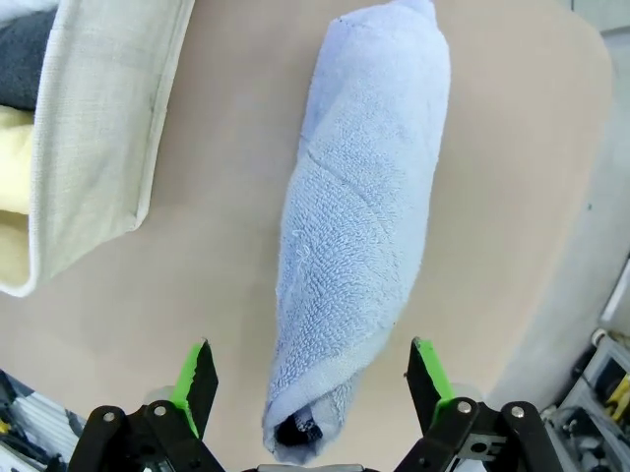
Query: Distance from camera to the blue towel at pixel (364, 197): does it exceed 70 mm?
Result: yes
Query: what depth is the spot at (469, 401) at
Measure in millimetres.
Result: It's roughly 91 mm from the lens.
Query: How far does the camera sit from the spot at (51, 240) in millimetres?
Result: 151 mm.
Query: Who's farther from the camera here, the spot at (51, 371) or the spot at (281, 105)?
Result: The more distant is the spot at (51, 371).
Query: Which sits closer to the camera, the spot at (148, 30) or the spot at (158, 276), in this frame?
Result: The spot at (148, 30) is the nearer one.
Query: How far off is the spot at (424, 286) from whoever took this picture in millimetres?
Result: About 289 mm from the camera.
